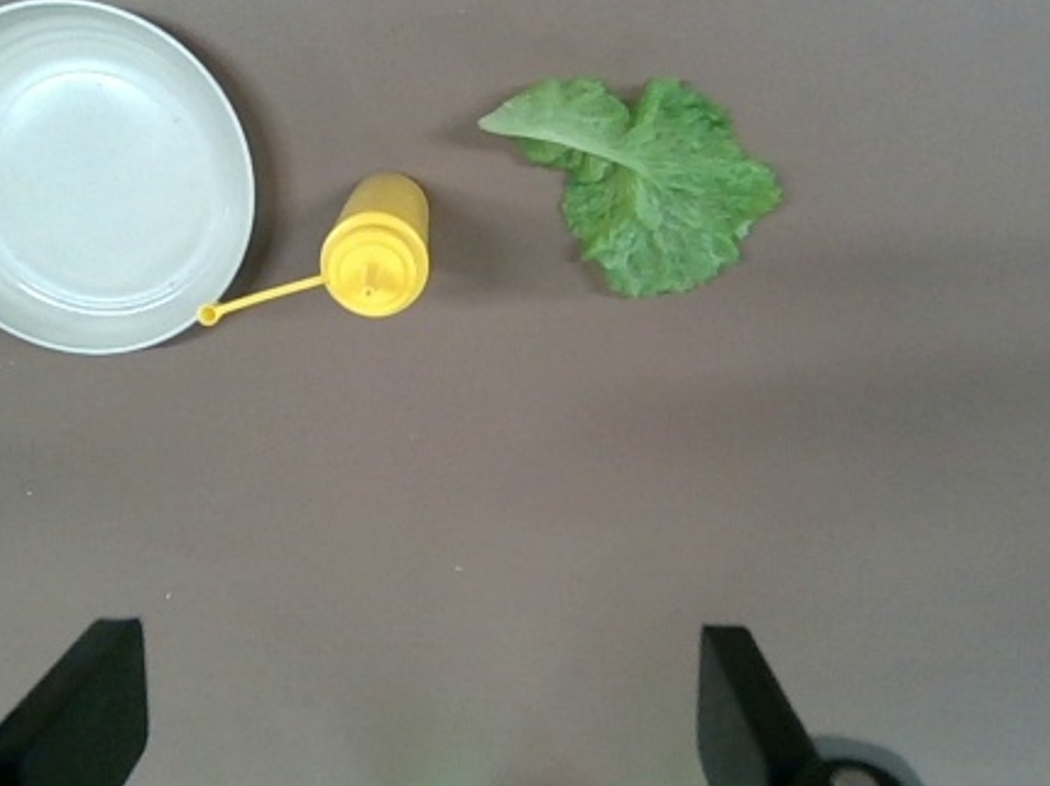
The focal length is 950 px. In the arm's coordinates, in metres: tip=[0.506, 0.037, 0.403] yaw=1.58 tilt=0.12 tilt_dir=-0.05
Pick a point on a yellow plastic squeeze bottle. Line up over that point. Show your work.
Yellow plastic squeeze bottle: at (375, 248)
Spot straight below the gripper: (472, 241)
Gap right in the picture ≈ -0.038 m
Gap up in the picture ≈ 0.023 m
Picture right, in the arm's axes = (cos(yaw), sin(yaw)) = (cos(1.58), sin(1.58)) = (-0.009, 1.000)
Picture up, in the arm's axes = (-sin(yaw), cos(yaw)) = (-1.000, -0.009)
Move = gap right × picture right + gap up × picture up = -0.038 × (-0.009, 1.000) + 0.023 × (-1.000, -0.009) = (-0.023, -0.038) m
New position = tip + move = (0.506, 0.037) + (-0.023, -0.038) = (0.483, -0.001) m
Distance to move = √((-0.023)² + (-0.038)²) = 0.044 m
Lined up before the move (within 0.02 m)? 0.044 ≥ 0.02, so no
